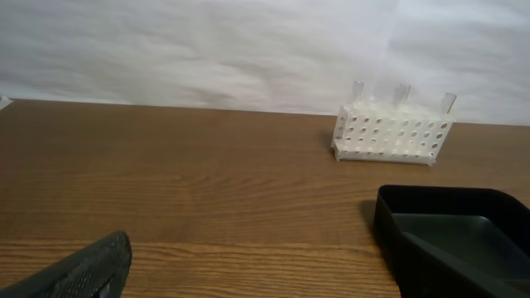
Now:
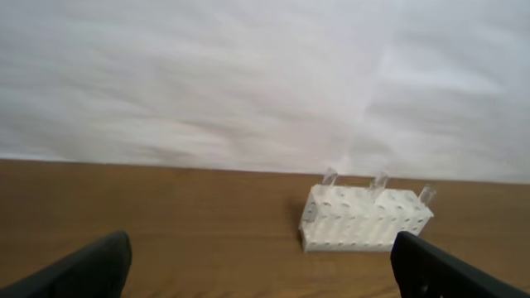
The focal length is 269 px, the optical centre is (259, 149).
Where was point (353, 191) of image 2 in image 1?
[379, 104]
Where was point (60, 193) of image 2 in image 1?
[127, 122]
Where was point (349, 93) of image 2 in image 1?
[372, 31]
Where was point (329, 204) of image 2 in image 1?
[357, 110]
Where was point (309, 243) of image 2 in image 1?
[340, 151]
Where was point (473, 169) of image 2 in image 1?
[503, 110]
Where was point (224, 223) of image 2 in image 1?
[264, 142]
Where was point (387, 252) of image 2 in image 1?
[413, 163]
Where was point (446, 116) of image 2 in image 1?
[470, 51]
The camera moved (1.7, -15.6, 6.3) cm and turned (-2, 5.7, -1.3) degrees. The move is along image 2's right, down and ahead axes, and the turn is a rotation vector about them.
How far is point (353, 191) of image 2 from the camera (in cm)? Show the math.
Same point in image 1: (379, 104)
Lens distortion: small
Corrected for the turn = (379, 104) rotated by (2, -5.7, 1.3) degrees = (350, 99)
Shift in y = 99 − 191 = -92 px
Pixels from centre = 99 − 149 = -50 px
Depth = (focal length × move down − pixels from centre × move ahead) ÷ shift = (269 × (-15.6) − (-50) × 6.3) ÷ (-92) = (-4196.4 − (-315)) ÷ (-92) = -3881.4 ÷ (-92) = 42.2 cm
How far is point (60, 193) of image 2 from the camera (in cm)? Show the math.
Same point in image 1: (127, 122)
Lens distortion: small
Corrected for the turn = (127, 122) rotated by (2, -5.7, 1.3) degrees = (92, 107)
Shift in y = 107 − 193 = -86 px
Pixels from centre = 107 − 149 = -42 px
Depth = (focal length × move down − pixels from centre × move ahead) ÷ shift = (269 × (-15.6) − (-42) × 6.3) ÷ (-86) = (-4196.4 − (-264.6)) ÷ (-86) = -3931.8 ÷ (-86) = 45.7 cm
